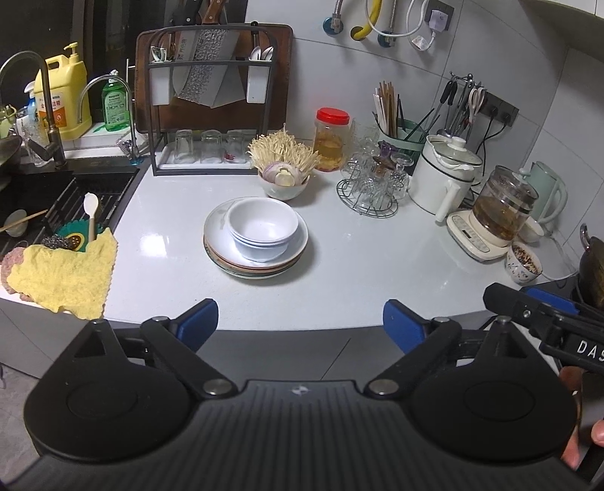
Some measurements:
Query: For my lab report, what is the width of the red-lidded jar at column 332, row 123?
Result: About 9.5 cm, judging by the image.
Query: The small white bowl at column 282, row 191 and the red-lidded jar at column 332, row 123: distance?
Result: About 27.4 cm, straight-line.
Query: I'd like to know which is nearer the camera: the red-lidded jar at column 332, row 123 or the small white bowl at column 282, row 191.
Result: The small white bowl, by the look of it.
